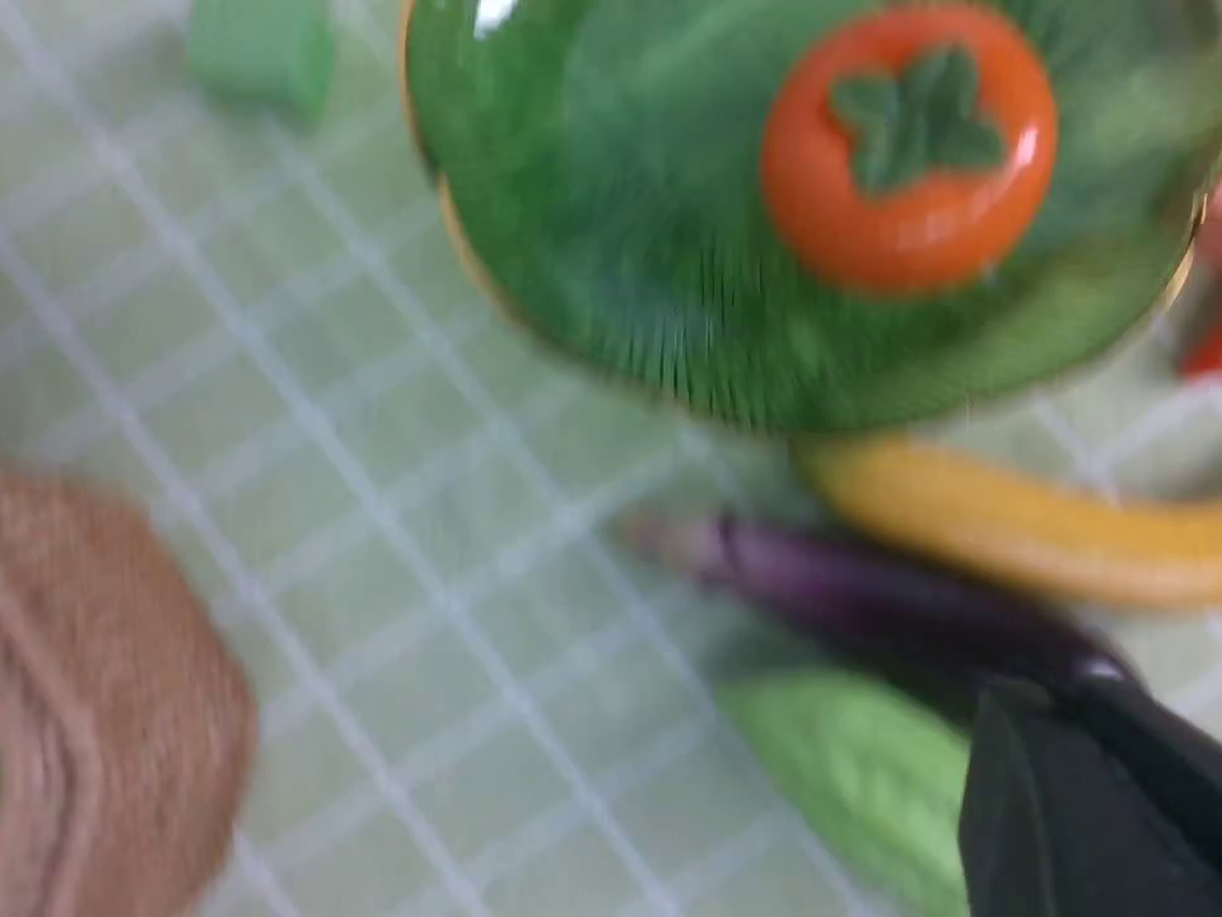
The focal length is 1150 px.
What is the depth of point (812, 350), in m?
0.345
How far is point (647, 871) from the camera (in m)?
0.352
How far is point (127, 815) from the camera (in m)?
0.265
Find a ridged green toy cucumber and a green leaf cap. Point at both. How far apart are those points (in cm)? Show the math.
Ridged green toy cucumber: pixel (861, 755), depth: about 31.5 cm
Green leaf cap: pixel (912, 119), depth: about 32.1 cm
Gap across the image: about 17.6 cm
Depth gap = 32.1 - 31.5 = 0.6 cm
Total distance = sqrt(gap across the image^2 + depth gap^2) = sqrt(17.6^2 + 0.6^2) = 17.6 cm
